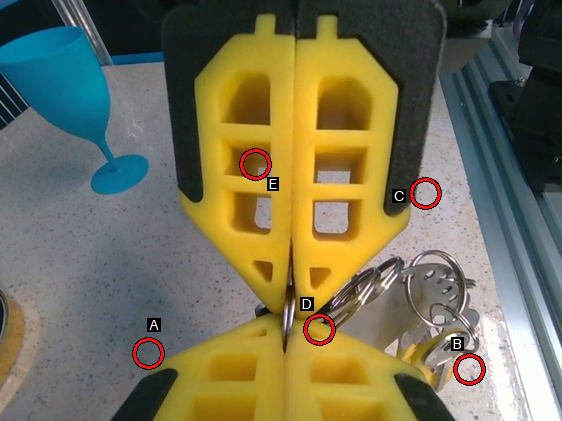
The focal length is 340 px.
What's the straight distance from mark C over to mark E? approx. 30.0 cm
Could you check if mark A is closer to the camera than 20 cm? no
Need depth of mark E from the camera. approx. 8.5 cm
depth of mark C approx. 34.4 cm
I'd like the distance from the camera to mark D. approx. 8.1 cm
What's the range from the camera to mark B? approx. 23.2 cm
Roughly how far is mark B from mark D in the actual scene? approx. 20.9 cm
